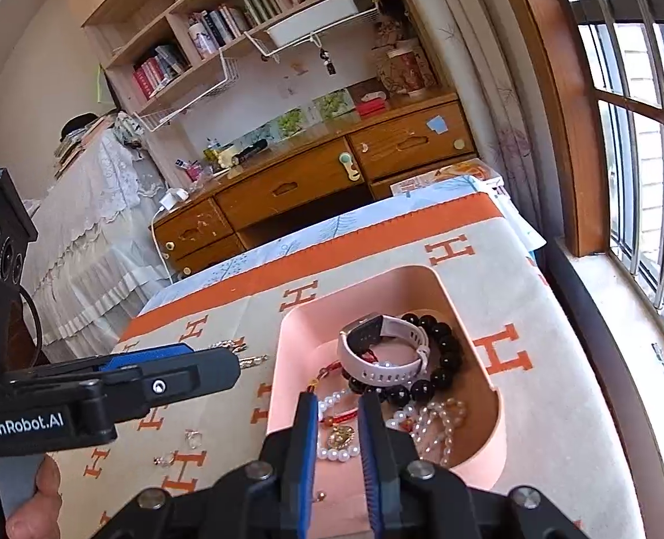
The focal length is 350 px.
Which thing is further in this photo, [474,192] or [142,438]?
[474,192]

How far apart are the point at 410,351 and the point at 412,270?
0.205 ft

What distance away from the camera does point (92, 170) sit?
49.95 inches

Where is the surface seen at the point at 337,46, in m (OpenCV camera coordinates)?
(0.019, -0.942, 1.252)

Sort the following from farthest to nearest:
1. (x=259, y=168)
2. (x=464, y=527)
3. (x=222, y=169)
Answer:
(x=222, y=169) > (x=259, y=168) > (x=464, y=527)

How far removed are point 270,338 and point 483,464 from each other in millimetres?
266

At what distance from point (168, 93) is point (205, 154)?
0.373m

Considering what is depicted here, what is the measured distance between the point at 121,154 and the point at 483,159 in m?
1.380

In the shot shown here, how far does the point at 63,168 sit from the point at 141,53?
71.3 cm

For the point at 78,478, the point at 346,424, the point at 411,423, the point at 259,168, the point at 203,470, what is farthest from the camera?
the point at 259,168

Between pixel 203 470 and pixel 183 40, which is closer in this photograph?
pixel 203 470

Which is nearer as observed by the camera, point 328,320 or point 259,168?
point 328,320

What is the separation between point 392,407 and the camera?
0.214 meters

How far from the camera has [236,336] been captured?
39.1cm

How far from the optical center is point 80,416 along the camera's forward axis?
0.263 feet

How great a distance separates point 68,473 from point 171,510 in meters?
0.447

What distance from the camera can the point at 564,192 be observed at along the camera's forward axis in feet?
2.281

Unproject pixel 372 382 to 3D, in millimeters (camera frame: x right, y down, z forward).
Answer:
(25, 70, 208)

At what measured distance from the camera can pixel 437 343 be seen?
241mm

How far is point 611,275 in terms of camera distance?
631 mm

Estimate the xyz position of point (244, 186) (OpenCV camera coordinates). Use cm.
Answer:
(-28.7, -27.6, 110.9)

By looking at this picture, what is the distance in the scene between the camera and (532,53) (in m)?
0.548

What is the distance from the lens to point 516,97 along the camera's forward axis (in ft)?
2.445
